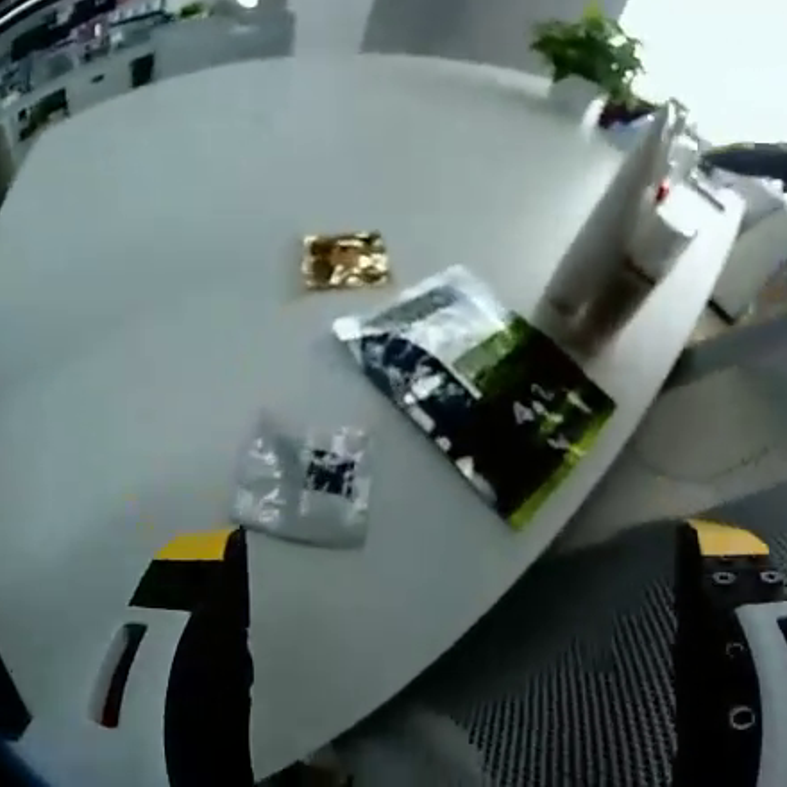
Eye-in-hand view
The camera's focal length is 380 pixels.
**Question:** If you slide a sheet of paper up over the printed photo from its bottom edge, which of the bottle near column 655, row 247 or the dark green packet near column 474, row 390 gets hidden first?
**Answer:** the dark green packet

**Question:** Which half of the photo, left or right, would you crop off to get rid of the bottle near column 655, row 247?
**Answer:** right

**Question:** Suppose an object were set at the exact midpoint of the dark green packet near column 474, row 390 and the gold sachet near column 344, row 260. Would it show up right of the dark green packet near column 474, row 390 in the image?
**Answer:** no

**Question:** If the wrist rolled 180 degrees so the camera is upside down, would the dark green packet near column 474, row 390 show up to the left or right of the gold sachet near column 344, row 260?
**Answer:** left

